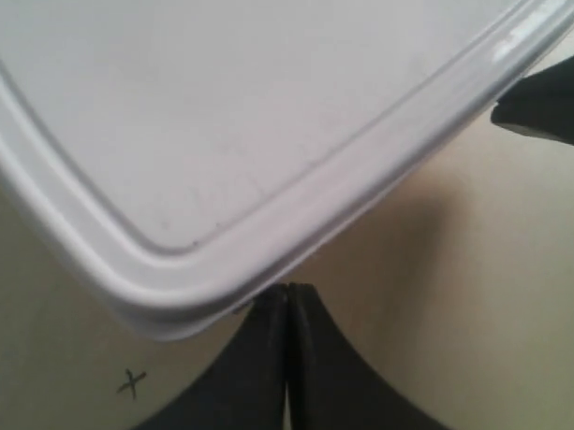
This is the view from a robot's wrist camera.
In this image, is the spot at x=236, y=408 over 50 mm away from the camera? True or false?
true
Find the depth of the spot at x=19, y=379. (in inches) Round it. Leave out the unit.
6
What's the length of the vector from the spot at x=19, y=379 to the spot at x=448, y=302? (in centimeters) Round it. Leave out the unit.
15
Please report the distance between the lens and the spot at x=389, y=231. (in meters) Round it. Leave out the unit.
0.18
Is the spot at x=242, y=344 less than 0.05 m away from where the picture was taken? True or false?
false
